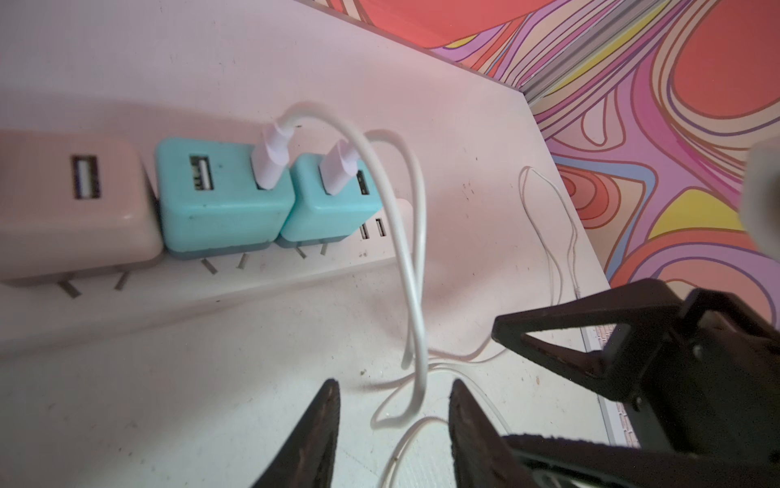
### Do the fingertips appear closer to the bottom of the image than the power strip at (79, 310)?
Yes

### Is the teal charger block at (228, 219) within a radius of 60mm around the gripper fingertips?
No

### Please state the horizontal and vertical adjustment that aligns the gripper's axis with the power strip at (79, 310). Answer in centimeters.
left 10.8, up 2.5

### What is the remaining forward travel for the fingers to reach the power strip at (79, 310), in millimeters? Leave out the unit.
11

